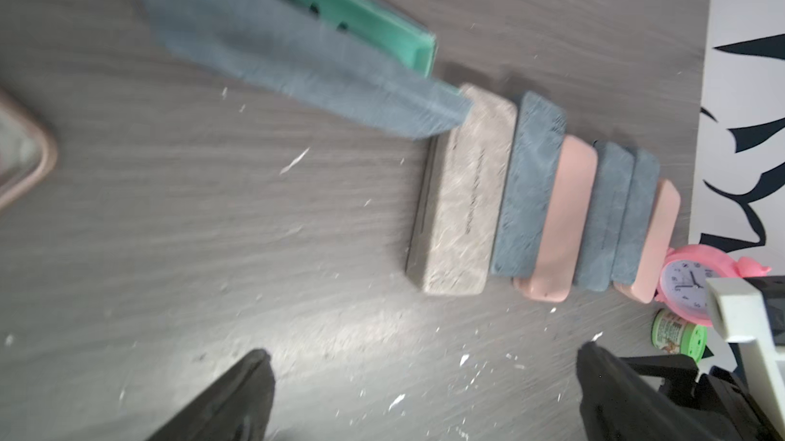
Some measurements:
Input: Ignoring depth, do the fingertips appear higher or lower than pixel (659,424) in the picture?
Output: Higher
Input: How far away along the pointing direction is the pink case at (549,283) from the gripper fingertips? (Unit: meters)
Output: Approximately 0.194 m
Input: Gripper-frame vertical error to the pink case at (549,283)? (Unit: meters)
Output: Down by 0.149 m
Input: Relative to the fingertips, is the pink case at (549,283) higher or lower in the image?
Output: Higher
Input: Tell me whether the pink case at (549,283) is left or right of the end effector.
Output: Right
